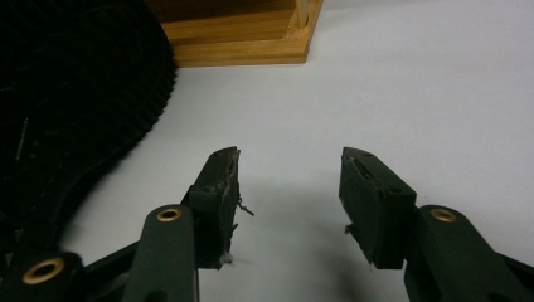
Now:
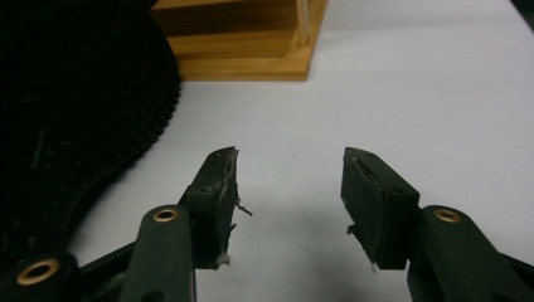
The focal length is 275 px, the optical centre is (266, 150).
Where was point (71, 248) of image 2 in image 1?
[62, 240]
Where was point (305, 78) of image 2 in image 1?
[304, 60]
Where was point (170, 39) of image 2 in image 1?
[165, 25]
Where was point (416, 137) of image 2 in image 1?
[421, 119]
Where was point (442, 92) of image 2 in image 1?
[451, 70]
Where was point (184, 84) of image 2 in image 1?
[179, 71]
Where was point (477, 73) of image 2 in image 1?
[490, 48]
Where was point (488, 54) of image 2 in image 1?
[502, 27]
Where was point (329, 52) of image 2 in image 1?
[330, 32]
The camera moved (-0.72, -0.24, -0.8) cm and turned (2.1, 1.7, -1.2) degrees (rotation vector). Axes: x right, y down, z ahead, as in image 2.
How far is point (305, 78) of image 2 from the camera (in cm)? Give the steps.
Same point in image 1: (304, 60)
Lens distortion: small
Corrected for the turn = (304, 60) rotated by (-2.1, -1.7, 1.2) degrees = (297, 72)
Parallax in x = 297 − 305 = -8 px, too small to triangulate
Depth by eye ≈ 21.3 cm
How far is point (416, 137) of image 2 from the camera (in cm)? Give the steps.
Same point in image 1: (421, 119)
Lens distortion: small
Corrected for the turn = (421, 119) rotated by (-2.1, -1.7, 1.2) degrees = (410, 133)
Parallax in x = 410 − 416 = -6 px, too small to triangulate
Depth by eye ≈ 16.0 cm
